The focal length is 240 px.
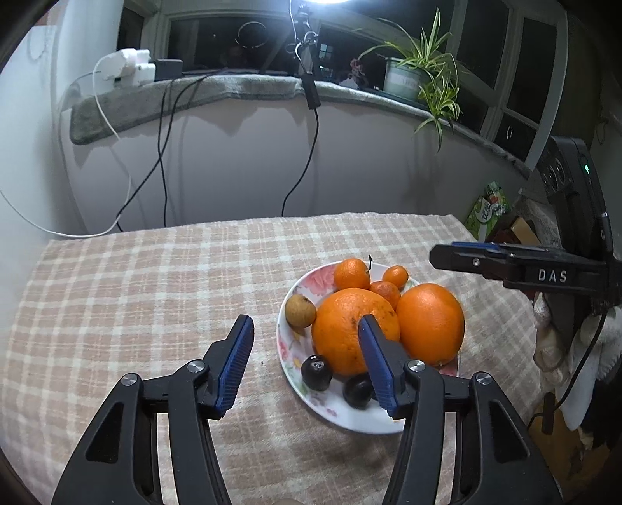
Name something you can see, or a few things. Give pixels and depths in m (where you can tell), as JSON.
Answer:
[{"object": "checked tablecloth", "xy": [136, 295], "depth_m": 0.210}, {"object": "potted plant", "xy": [420, 74], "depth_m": 0.385}, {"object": "green packet", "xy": [488, 210], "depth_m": 0.664}, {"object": "floral plate", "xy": [296, 392]}]

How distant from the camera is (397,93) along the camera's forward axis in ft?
1.480

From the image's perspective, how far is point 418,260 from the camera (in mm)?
334

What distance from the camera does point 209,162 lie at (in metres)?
0.391

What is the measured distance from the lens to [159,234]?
27.9 cm

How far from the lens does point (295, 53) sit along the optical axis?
12.27 inches

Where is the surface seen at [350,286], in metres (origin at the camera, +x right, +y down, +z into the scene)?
(0.040, 0.026, 0.217)

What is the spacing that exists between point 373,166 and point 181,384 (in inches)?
21.54

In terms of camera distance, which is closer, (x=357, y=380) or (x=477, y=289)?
(x=357, y=380)

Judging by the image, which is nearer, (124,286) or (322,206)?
(124,286)

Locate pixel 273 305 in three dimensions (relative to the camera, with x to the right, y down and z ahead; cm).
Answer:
(-3.4, 4.8, 24.0)

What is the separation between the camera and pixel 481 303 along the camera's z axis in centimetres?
28.6

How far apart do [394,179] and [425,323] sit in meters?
0.475

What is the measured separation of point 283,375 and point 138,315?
159 millimetres

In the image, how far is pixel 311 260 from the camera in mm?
297

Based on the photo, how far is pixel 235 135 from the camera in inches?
14.66

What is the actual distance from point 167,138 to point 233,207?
0.208m

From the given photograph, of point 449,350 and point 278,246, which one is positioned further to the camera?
point 278,246
